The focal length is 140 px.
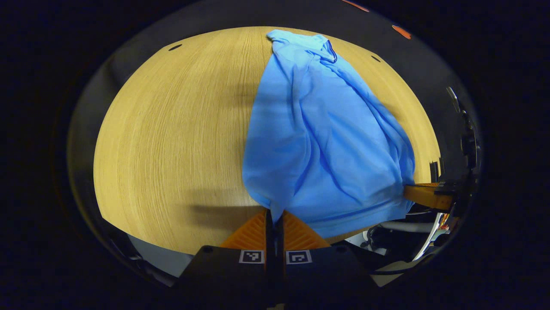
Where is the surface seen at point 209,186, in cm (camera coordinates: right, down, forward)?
(-7.1, 3.4, 13.4)

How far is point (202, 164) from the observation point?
5.37 inches

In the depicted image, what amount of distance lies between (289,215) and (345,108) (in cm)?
18.0

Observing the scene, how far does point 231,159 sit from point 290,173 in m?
0.07

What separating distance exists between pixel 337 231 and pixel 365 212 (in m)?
0.05

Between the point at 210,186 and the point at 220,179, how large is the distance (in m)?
0.01

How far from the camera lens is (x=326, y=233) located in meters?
0.14

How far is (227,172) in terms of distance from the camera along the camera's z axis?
0.14 m

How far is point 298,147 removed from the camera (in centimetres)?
15.0

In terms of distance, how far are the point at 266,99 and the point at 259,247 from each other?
0.18m

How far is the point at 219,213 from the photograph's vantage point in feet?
0.43

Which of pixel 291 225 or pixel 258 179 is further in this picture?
pixel 258 179

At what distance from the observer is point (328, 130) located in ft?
0.52

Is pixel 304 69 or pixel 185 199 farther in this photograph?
pixel 304 69

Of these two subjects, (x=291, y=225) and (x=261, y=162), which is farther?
(x=261, y=162)

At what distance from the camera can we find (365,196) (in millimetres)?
153

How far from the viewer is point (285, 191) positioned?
14.0 centimetres

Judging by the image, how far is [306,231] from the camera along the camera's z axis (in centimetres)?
9.8

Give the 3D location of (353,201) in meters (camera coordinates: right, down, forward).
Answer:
(0.104, 0.065, 0.151)

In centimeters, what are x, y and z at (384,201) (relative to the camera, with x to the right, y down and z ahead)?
(17.8, 8.0, 16.0)

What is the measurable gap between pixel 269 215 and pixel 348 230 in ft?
0.40
